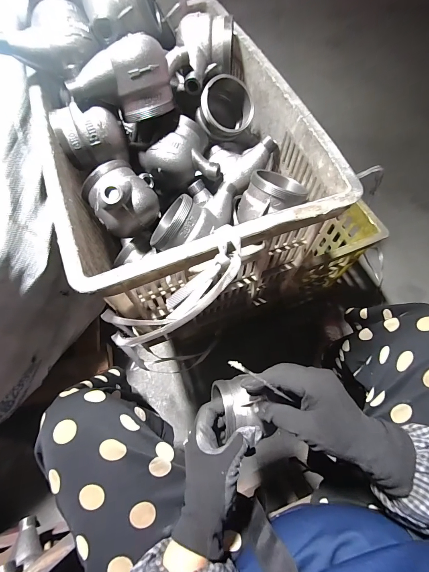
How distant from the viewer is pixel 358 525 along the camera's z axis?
0.29 m

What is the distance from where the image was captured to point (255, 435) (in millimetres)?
338

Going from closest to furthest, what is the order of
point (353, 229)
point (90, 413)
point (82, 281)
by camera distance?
point (82, 281), point (90, 413), point (353, 229)

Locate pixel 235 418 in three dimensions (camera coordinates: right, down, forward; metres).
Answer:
(0.027, 0.165, 0.349)

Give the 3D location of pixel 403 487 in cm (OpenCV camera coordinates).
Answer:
(17.4, 18.6, 25.9)

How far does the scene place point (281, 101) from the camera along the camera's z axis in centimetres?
38.7

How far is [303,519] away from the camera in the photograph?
0.31 m

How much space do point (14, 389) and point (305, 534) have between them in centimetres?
50.8

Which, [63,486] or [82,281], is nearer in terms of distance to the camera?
[82,281]

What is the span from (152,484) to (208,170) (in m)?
0.41

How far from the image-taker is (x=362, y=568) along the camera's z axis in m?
0.22

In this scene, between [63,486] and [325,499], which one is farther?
[325,499]

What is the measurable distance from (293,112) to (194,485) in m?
0.47

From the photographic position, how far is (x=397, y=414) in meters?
0.38

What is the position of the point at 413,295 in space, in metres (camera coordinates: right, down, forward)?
(0.616, 0.029, 0.870)

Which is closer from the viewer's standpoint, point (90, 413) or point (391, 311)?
point (90, 413)

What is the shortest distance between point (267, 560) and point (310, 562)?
4.0cm

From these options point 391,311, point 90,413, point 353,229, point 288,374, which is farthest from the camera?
point 353,229

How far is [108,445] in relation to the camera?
323 millimetres

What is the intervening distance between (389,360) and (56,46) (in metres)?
0.62

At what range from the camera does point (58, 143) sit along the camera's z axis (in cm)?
36.1

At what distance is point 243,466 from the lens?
672mm

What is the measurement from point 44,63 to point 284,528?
2.042 feet
